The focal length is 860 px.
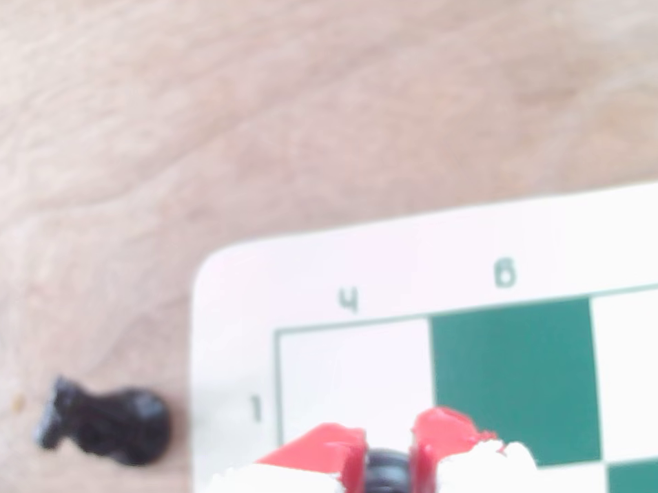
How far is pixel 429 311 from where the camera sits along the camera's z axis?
7.51 inches

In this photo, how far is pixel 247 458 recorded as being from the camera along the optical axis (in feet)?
0.650

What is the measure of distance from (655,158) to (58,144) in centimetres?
16.9

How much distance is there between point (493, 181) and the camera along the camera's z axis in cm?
19.4

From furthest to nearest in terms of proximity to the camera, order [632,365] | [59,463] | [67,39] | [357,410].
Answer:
[67,39], [59,463], [357,410], [632,365]

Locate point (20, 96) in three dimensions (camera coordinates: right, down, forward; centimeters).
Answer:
(-10.1, -4.9, 25.8)

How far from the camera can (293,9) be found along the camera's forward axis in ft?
0.740

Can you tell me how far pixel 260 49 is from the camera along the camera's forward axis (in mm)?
227

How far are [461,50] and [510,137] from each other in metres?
0.027

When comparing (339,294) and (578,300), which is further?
(339,294)

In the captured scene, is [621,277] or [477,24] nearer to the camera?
[621,277]

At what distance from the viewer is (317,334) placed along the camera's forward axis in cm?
19.9

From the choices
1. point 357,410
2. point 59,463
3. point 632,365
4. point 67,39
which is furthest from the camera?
point 67,39

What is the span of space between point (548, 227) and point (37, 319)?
143 mm

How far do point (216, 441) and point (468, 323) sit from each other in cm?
6.7

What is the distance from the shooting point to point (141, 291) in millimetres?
221

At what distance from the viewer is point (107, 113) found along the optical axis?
241 mm

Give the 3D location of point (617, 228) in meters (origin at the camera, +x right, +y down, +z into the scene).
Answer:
(0.064, -0.004, 0.180)

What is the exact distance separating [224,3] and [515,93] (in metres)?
0.090

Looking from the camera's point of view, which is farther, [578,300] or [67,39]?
[67,39]

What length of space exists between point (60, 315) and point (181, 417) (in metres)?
0.050

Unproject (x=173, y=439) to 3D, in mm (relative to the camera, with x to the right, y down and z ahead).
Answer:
(-39, 49, 207)

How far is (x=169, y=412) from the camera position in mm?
209
